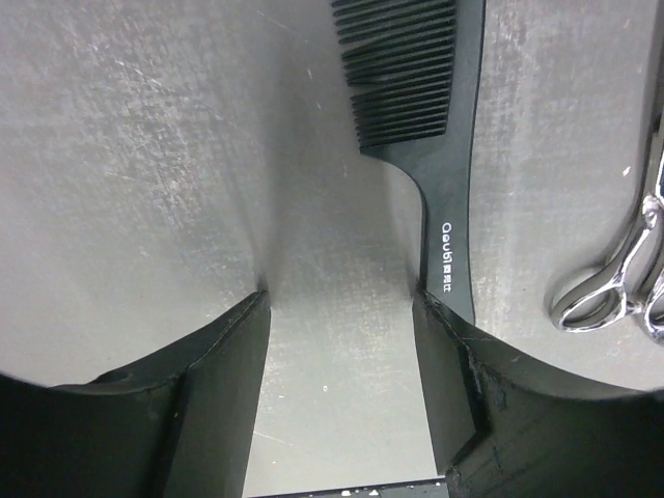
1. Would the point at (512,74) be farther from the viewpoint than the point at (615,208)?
nope
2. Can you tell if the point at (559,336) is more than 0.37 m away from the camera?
nope
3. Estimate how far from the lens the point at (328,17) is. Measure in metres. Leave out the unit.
0.098
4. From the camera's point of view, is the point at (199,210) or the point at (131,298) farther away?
point at (131,298)
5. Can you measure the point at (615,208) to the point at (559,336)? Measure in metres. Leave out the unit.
0.062
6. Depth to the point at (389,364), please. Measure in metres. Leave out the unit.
0.177
